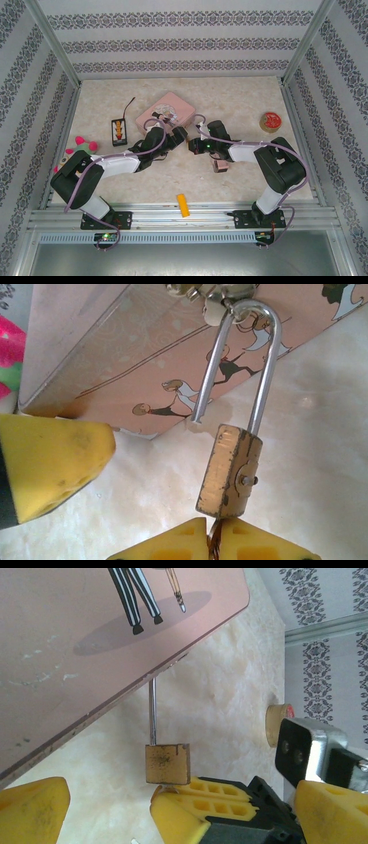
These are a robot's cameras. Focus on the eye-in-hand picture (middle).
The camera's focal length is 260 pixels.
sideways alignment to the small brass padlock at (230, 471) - right: 0.2in
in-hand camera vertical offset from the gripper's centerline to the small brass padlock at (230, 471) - up: 1.2in
